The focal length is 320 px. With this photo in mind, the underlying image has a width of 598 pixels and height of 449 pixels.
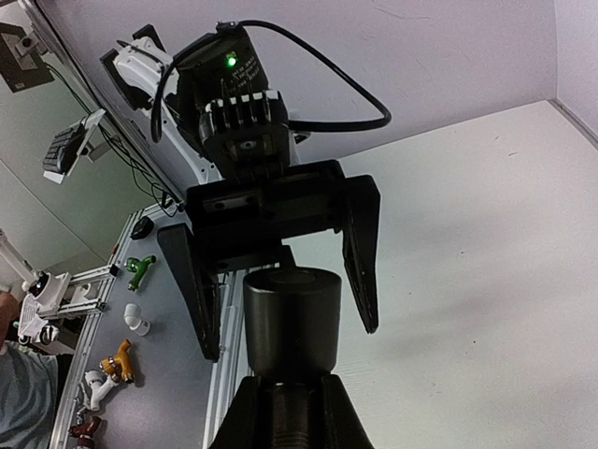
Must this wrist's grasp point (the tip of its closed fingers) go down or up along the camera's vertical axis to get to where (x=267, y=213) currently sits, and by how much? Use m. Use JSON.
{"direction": "up", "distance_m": 0.058}

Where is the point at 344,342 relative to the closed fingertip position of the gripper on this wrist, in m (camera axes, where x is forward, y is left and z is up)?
(0.353, -0.074, -0.121)

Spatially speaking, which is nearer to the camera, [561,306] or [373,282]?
[373,282]

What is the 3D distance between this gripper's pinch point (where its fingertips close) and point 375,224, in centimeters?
10.9

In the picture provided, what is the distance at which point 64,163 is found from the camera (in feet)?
1.953

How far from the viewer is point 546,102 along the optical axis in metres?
0.571

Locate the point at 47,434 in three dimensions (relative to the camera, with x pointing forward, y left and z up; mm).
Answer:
(615, 723, -616)

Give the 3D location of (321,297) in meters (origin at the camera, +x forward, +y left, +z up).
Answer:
(0.087, -0.008, -0.020)

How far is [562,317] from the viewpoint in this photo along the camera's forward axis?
31.5cm

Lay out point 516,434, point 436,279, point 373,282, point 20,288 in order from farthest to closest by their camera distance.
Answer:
point 20,288 → point 436,279 → point 516,434 → point 373,282

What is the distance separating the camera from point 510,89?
599 mm

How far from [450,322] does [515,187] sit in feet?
0.930

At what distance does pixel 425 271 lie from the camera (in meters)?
0.464

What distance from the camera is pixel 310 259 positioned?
58.4cm

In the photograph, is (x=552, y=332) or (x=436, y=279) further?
(x=436, y=279)

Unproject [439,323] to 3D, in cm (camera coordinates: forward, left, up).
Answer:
(40.2, -20.5, -13.6)

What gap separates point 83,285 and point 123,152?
0.431 metres

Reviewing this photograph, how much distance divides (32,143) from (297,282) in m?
1.757

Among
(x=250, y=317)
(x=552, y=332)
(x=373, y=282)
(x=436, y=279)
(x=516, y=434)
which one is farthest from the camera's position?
(x=436, y=279)

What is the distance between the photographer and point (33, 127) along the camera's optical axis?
114.8cm

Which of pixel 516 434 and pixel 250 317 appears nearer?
pixel 250 317

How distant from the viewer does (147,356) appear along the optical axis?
0.573 m

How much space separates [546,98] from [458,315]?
0.642m

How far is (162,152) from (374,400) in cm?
74.3

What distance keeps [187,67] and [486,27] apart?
0.658 m

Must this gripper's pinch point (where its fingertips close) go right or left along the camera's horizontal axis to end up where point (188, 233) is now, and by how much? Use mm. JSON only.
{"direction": "left", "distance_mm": 63}

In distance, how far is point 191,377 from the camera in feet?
1.646
